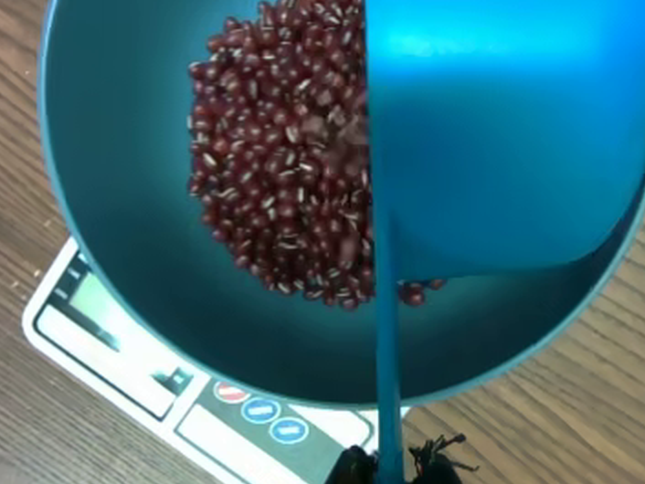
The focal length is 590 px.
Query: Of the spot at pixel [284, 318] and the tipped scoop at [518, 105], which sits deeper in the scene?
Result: The spot at pixel [284, 318] is the farther one.
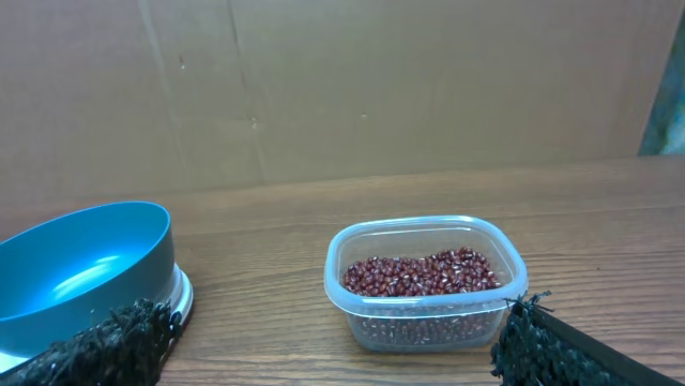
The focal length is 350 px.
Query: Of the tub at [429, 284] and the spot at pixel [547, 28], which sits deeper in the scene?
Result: The spot at pixel [547, 28] is the farther one.
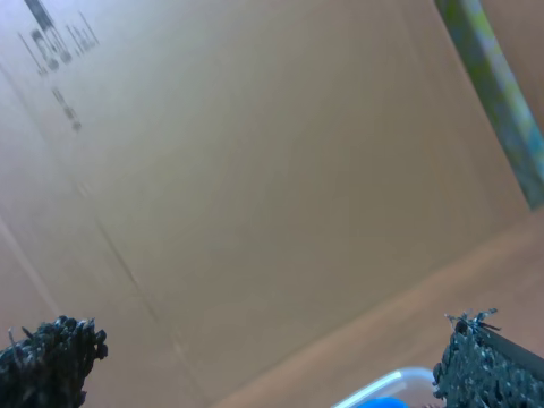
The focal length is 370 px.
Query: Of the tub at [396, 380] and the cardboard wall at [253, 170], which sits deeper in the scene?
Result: The cardboard wall is the farther one.
